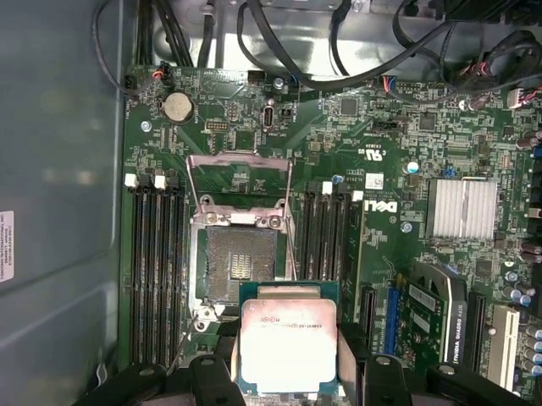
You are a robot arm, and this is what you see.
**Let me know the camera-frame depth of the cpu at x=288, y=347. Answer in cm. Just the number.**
14.5

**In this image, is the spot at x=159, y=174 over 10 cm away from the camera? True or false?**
True

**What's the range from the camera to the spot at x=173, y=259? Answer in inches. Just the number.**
9.8

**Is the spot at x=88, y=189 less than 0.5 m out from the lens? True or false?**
True

